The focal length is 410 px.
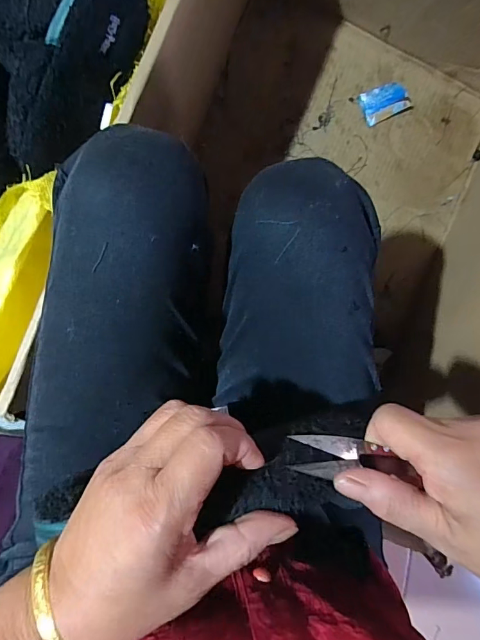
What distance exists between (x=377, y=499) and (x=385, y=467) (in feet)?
0.10

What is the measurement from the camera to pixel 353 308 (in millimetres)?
289

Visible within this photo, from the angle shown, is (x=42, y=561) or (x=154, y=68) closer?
(x=42, y=561)

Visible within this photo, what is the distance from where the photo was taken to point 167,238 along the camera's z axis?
26.6cm

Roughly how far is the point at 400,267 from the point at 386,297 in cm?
5.5

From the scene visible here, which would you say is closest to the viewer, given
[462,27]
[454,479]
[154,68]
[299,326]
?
[454,479]

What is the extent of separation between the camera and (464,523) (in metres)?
0.18

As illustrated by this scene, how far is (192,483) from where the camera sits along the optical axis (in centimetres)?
17.7

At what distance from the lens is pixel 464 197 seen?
27.80 inches

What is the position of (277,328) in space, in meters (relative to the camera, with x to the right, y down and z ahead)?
(0.027, 0.006, 0.290)

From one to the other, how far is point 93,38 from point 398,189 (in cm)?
52.7

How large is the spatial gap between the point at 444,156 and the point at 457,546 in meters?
0.69

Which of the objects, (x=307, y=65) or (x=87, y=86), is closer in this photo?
(x=87, y=86)

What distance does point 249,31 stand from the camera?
64.9 cm

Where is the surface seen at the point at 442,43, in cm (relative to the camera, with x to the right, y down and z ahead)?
(30.0, -41.0, 60.9)

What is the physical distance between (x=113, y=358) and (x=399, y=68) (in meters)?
0.70

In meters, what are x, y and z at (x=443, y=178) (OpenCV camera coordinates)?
(0.354, -0.246, 0.712)

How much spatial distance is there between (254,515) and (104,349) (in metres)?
0.14

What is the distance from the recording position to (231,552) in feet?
0.65

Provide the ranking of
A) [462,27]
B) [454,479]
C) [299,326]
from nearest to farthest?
[454,479] < [299,326] < [462,27]

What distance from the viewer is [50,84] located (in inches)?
14.54

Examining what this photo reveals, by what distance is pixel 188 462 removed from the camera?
0.596 feet

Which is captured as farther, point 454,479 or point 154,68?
point 154,68
